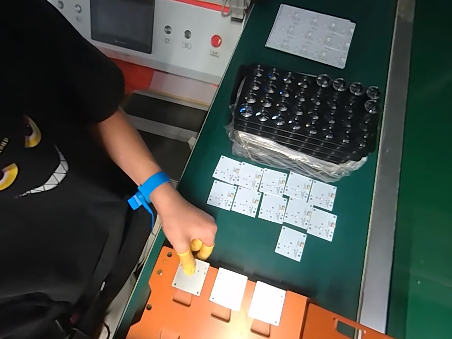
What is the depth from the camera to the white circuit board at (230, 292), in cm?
35.1
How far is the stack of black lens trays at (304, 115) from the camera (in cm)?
39.8
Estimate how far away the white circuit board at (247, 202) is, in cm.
43.2
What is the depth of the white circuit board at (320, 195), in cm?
43.3
